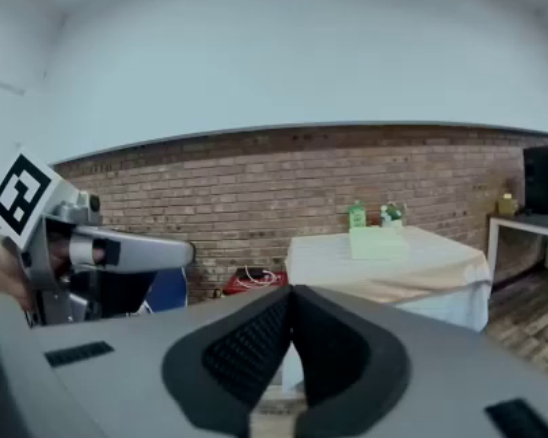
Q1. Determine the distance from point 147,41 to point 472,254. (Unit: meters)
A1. 2.303 meters.

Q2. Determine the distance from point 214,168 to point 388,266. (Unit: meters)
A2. 1.111 meters.

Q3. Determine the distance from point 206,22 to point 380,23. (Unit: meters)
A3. 1.187 meters.

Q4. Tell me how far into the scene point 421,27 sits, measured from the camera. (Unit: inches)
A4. 32.7 inches.

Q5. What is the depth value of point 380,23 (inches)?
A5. 34.1 inches.

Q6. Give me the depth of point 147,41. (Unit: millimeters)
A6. 1028 millimeters.

